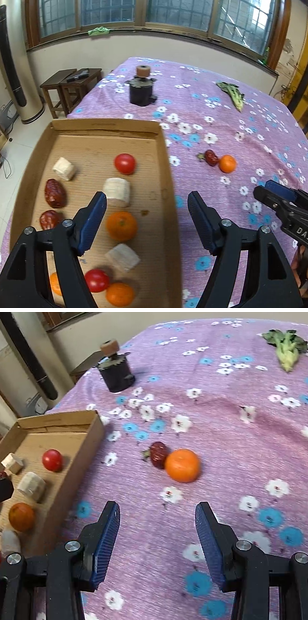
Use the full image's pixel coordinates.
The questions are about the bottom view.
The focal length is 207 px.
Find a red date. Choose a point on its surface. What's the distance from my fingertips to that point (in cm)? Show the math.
Where the fingertips would meet: pixel (157, 510), depth ≈ 12.9 cm
Red date: pixel (159, 454), depth ≈ 21.6 cm
Ahead = object depth − fingertip depth = 21.6 − 12.9 = 8.7 cm
Right of the fingertips ≈ 0.3 cm
Down from the fingertips ≈ -3.5 cm
Total distance = √(ahead² + right² + down²) = √(8.7² + 0.3² + (-3.5)²) = 9.4 cm
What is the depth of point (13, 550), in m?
0.173
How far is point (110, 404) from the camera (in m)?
0.337
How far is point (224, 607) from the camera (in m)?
0.116
